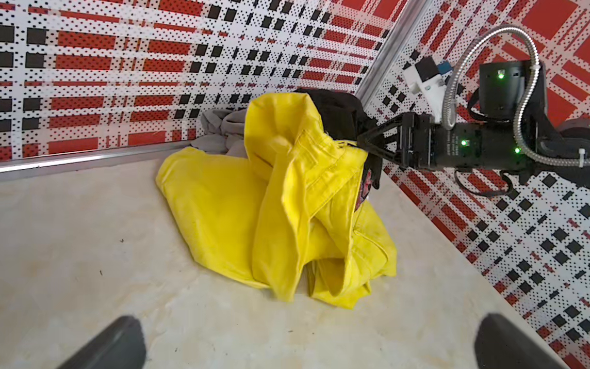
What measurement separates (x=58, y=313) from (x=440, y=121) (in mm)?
489

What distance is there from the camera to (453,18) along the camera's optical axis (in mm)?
760

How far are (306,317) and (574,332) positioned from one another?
603 millimetres

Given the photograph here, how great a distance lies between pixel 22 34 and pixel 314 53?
20.23 inches

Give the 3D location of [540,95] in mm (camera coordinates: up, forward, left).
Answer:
(95, 372, -277)

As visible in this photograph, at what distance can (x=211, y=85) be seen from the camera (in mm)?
650

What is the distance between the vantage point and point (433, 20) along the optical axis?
2.594ft

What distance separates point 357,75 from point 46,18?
2.244ft

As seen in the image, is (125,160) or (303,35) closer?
(125,160)

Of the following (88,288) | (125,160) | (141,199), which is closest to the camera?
(88,288)

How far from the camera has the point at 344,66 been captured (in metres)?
0.84

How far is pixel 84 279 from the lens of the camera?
1.420 ft

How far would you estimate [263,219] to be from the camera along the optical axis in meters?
0.48

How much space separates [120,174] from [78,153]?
0.09 m

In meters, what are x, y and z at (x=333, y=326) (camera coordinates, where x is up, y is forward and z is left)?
(-0.190, 0.538, -0.059)

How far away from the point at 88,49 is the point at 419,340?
0.65m

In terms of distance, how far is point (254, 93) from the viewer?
73.6cm

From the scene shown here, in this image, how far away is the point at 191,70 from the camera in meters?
0.59

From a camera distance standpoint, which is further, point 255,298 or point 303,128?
point 255,298

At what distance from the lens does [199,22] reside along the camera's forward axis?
53.1cm

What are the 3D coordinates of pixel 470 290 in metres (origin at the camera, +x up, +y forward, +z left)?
(-0.197, 0.729, -0.361)

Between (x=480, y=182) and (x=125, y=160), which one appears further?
(x=480, y=182)

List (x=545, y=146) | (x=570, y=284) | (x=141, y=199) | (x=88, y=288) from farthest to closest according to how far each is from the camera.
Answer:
(x=570, y=284)
(x=141, y=199)
(x=88, y=288)
(x=545, y=146)
